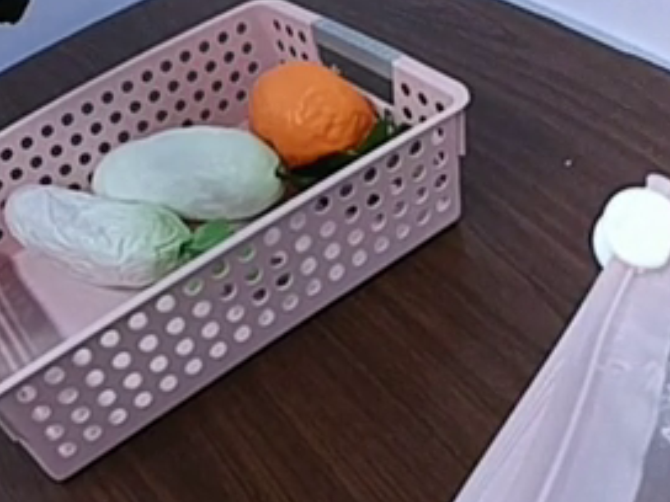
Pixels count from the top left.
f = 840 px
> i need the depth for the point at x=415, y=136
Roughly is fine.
16 inches
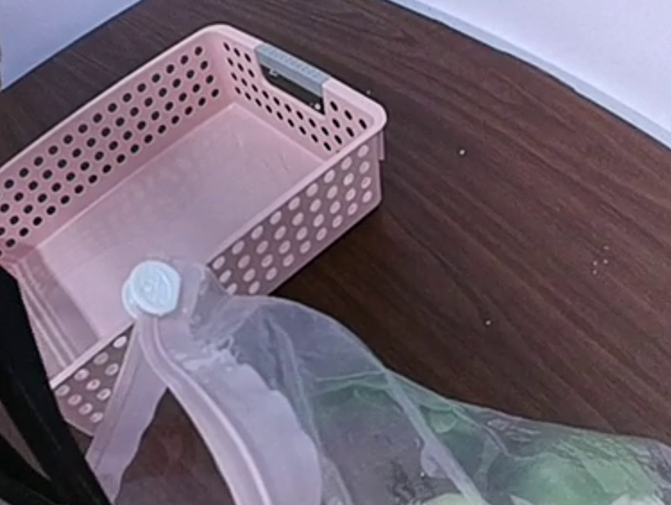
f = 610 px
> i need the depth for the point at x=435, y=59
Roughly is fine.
22 inches
